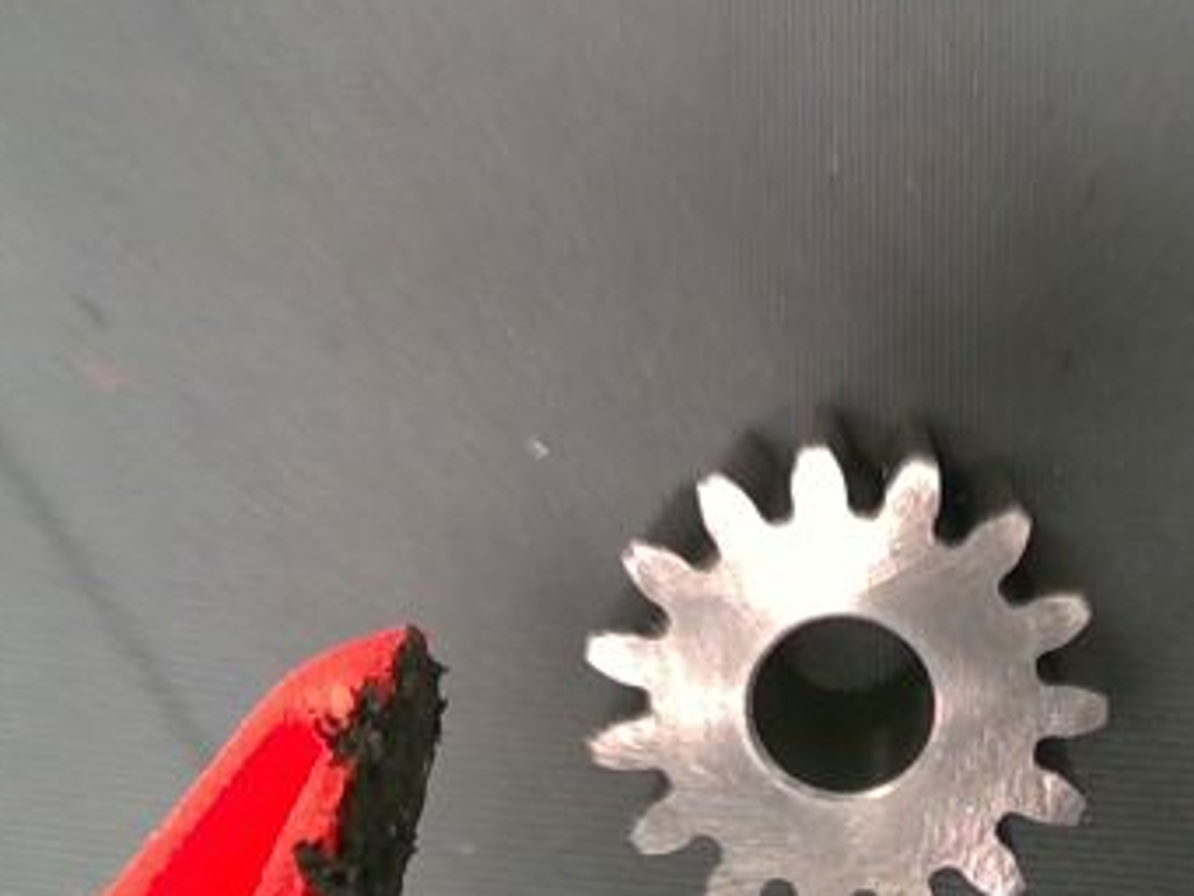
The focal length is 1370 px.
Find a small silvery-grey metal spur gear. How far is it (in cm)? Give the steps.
Location: (828, 561)
Opposite edges: (666, 778), (1063, 595)
Size in the image = sqrt((1063 - 666)^2 + (778 - 595)^2) = 437 px
Real size ≈ 3.5 cm
Depth = focal length * real size / size in the image = 1370 * 3.5 / 437 = 11.0 cm
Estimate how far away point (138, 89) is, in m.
0.13
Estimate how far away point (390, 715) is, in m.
0.09
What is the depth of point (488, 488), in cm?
13.2
